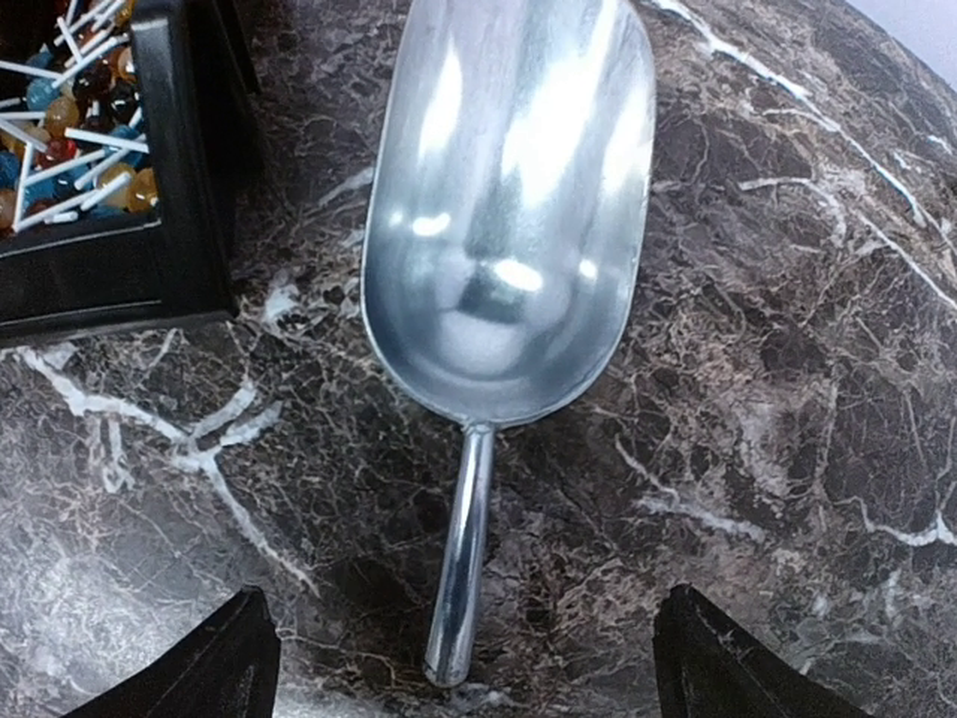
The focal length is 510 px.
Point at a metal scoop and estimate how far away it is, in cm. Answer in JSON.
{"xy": [510, 193], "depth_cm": 10.5}
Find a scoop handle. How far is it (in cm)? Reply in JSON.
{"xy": [456, 605], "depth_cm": 10.7}
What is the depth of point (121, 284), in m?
0.09
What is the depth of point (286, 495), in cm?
12.3
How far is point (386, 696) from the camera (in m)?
0.11
